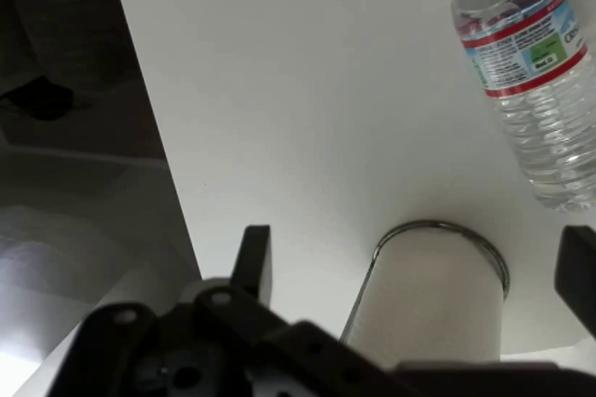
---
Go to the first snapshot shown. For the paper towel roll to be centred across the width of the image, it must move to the left.
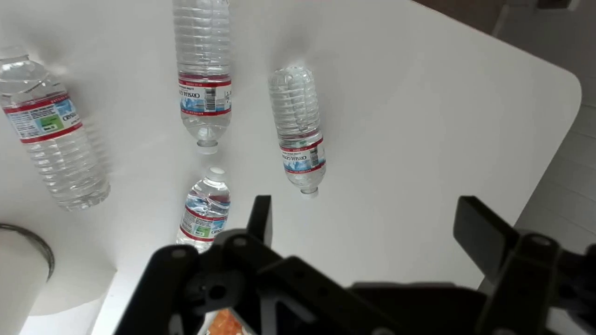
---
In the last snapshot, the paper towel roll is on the left.
